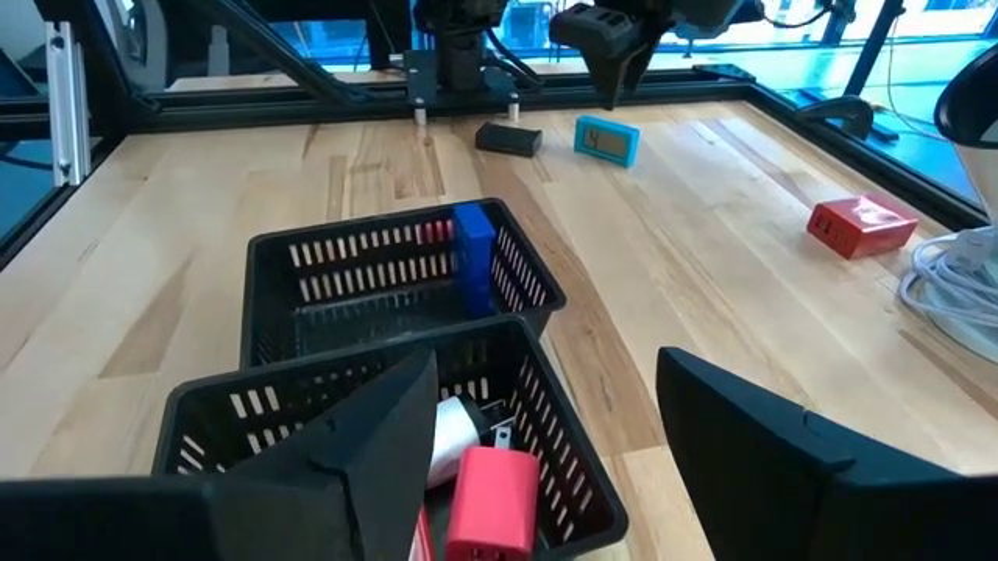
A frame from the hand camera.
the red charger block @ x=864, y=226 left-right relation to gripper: Right
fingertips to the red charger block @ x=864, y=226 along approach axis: 262 millimeters
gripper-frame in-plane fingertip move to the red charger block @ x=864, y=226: Right by 249 millimeters, down by 36 millimeters
